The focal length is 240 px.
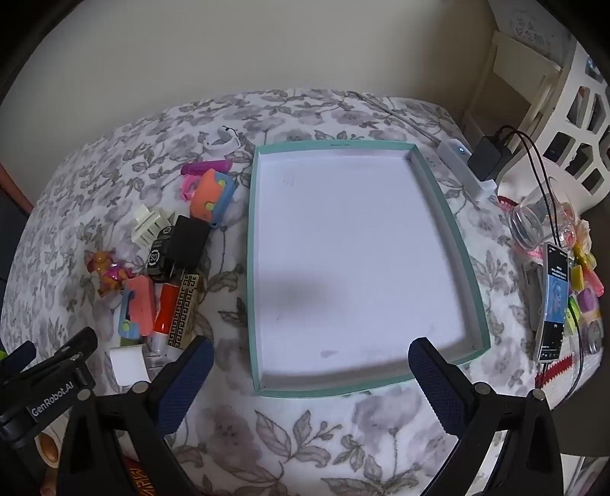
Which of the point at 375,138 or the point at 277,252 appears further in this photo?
the point at 375,138

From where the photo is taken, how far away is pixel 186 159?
32.0 centimetres

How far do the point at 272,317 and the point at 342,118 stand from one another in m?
0.35

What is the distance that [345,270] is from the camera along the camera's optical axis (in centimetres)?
23.8

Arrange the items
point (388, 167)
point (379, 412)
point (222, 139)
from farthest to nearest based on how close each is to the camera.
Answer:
point (222, 139), point (388, 167), point (379, 412)

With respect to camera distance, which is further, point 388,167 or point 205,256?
point 388,167

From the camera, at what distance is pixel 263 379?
0.20m

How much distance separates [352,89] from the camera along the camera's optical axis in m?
0.41

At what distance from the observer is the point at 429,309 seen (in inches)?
8.70

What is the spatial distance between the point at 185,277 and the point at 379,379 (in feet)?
0.72

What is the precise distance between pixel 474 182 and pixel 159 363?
47.6 centimetres

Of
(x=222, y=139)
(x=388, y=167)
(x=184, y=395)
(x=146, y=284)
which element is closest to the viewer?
(x=184, y=395)

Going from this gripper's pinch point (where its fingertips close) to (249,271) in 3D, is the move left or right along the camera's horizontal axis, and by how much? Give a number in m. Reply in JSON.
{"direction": "left", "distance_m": 0.055}

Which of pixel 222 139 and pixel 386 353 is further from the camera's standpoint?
pixel 222 139

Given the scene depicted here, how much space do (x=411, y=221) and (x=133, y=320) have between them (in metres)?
0.34

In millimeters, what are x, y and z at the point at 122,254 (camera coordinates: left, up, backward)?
(263, 20, -253)

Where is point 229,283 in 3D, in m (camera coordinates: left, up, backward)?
(0.084, -0.016, -0.237)

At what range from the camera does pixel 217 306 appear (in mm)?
227

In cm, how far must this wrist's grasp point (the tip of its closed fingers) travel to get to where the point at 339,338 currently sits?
9.1

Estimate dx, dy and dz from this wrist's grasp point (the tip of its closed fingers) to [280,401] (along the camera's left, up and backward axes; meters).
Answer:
(0.028, -0.085, -0.061)

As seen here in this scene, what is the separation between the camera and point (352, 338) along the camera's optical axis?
212 millimetres

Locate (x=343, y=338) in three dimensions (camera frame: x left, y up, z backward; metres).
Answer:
(-0.032, -0.065, -0.212)

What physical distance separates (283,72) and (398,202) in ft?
1.30

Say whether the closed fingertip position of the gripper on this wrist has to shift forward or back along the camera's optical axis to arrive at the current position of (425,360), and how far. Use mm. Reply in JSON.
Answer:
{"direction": "back", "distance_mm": 43}

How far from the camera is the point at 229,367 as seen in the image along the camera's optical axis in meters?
0.20

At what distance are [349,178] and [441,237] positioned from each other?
14.0 cm

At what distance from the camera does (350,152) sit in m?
0.30
